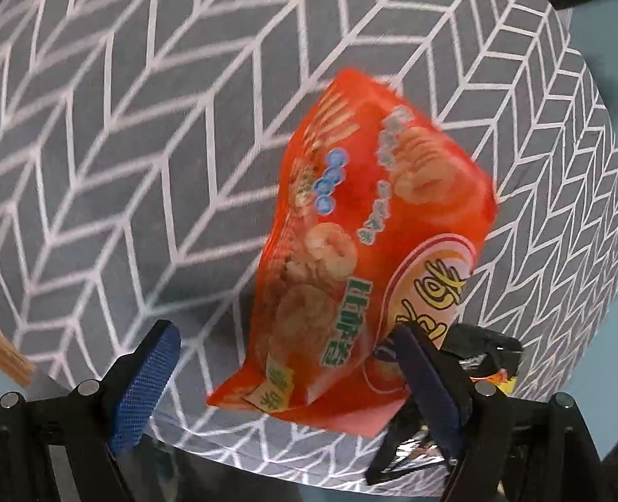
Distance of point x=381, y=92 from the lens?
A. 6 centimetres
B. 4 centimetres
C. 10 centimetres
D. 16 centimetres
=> C
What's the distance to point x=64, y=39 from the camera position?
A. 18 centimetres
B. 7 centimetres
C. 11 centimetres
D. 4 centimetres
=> B
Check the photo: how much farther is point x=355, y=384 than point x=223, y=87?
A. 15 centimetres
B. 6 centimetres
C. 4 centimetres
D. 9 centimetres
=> C
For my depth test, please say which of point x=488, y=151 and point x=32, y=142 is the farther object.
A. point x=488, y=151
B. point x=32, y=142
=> A
